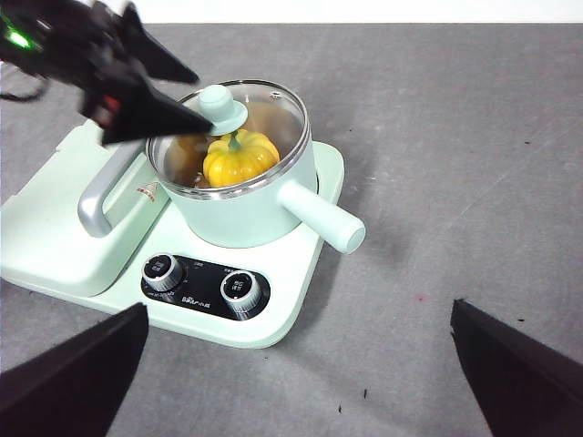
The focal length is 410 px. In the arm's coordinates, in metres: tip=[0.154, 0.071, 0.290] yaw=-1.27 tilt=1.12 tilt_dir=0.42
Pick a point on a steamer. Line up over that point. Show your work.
Steamer: pixel (255, 214)
Where the gripper would land: below the picture
Error right in the picture ≈ -0.078 m
Error up in the picture ≈ 0.194 m
Picture right, in the arm's axes = (cos(yaw), sin(yaw)) = (cos(-1.27), sin(-1.27)) = (0.296, -0.955)
Picture up, in the arm's axes = (-sin(yaw), cos(yaw)) = (0.955, 0.296)
Move = error right · picture right + error up · picture up = -0.078 · (0.296, -0.955) + 0.194 · (0.955, 0.296) = (0.162, 0.132) m
New position = tip + move = (0.154, 0.071) + (0.162, 0.132) = (0.316, 0.203) m
Length of the move = √(0.162² + 0.132²) = 0.209 m
Lined up to begin with (within 0.02 m)? 0.209 ≥ 0.02, so no
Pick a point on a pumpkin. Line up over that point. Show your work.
Pumpkin: pixel (240, 157)
Where the gripper would land: below the picture
Error right in the picture ≈ -0.098 m
Error up in the picture ≈ 0.269 m
Picture right, in the arm's axes = (cos(yaw), sin(yaw)) = (cos(-1.27), sin(-1.27)) = (0.296, -0.955)
Picture up, in the arm's axes = (-sin(yaw), cos(yaw)) = (0.955, 0.296)
Move = error right · picture right + error up · picture up = -0.098 · (0.296, -0.955) + 0.269 · (0.955, 0.296) = (0.228, 0.173) m
New position = tip + move = (0.154, 0.071) + (0.228, 0.173) = (0.382, 0.244) m
Length of the move = √(0.228² + 0.173²) = 0.286 m
Lined up to begin with (within 0.02 m)? 0.286 ≥ 0.02, so no
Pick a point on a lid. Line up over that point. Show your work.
Lid: pixel (273, 105)
Where the gripper would land: below the picture
Error right in the picture ≈ -0.057 m
Error up in the picture ≈ 0.310 m
Picture right, in the arm's axes = (cos(yaw), sin(yaw)) = (cos(-1.27), sin(-1.27)) = (0.296, -0.955)
Picture up, in the arm's axes = (-sin(yaw), cos(yaw)) = (0.955, 0.296)
Move = error right · picture right + error up · picture up = -0.057 · (0.296, -0.955) + 0.310 · (0.955, 0.296) = (0.279, 0.146) m
New position = tip + move = (0.154, 0.071) + (0.279, 0.146) = (0.433, 0.217) m
Length of the move = √(0.279² + 0.146²) = 0.315 m
Lined up to begin with (within 0.02 m)? 0.315 ≥ 0.02, so no
